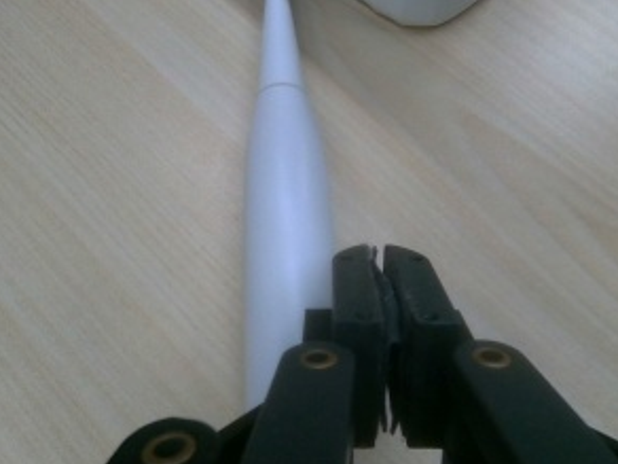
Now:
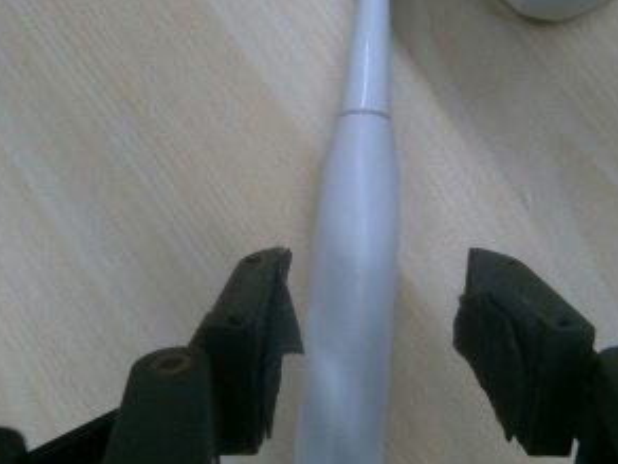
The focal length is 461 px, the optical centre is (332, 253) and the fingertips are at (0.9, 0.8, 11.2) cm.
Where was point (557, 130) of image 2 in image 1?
[456, 105]
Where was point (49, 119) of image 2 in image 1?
out of view
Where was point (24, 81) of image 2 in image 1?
out of view
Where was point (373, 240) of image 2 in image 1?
[301, 197]
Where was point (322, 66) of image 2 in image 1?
[236, 77]
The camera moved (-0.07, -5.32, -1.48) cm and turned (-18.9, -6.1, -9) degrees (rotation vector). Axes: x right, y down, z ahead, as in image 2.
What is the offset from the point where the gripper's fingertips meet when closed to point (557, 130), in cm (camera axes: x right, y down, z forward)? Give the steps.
Match in image 1: (456, 105)
Lens distortion: small
Corrected for the turn = (456, 105) rotated by (18.9, 6.1, 9) degrees = (580, -69)
Disparity in y = -69 - 130 = -199 px
Pixels from centre = -69 - 253 = -322 px
Depth = (focal length * move down - pixels from centre * move ahead) / disparity = (461 * (-5.32) - (-322) * (-1.48)) / (-199) = (-2452.52 - 476.56) / (-199) = -2929.08 / (-199) = 14.7 cm
Right of the camera = (x - centre x) * depth / focal length = (557 - 332) * 14.7 / 461 = 7.2 cm
Down from the camera = (y - centre y) * depth / focal length = (130 - 253) * 14.7 / 461 = -3.9 cm
Offset = (right, down, depth) - fingertips = (7.2, -3.9, 14.7) - (0.9, 0.8, 11.2) = (6.3, -4.7, 3.5) cm
Between the fingers? no
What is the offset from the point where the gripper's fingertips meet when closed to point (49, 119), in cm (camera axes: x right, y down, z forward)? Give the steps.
Match in image 1: out of view, so can't triangulate
Depth ≈ 14.8 cm
Right of the camera = (x - centre x) * depth / focal length = (49 - 332) * 14.8 / 461 = -9.1 cm
Down from the camera = (y - centre y) * depth / focal length = (119 - 253) * 14.8 / 461 = -4.3 cm
Offset = (right, down, depth) - fingertips = (-9.1, -4.3, 14.8) - (0.9, 0.8, 11.2) = (-10.0, -5.1, 3.6) cm
Between the fingers? no
